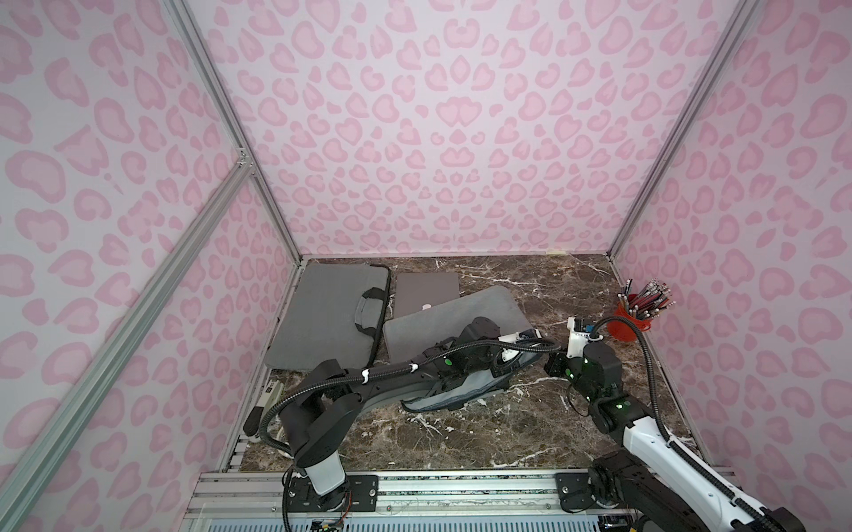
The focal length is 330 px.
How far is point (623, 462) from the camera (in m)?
0.660
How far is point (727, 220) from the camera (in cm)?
79.5
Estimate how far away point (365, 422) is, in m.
0.857
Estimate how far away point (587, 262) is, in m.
1.212
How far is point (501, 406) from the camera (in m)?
0.880
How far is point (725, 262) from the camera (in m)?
0.808
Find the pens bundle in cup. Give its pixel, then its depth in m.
(644, 303), 0.922 m
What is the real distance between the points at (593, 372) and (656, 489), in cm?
21.5
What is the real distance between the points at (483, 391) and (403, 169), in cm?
68.3
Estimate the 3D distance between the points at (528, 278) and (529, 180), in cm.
33.1
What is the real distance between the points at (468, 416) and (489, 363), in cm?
25.1
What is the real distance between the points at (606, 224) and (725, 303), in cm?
46.3
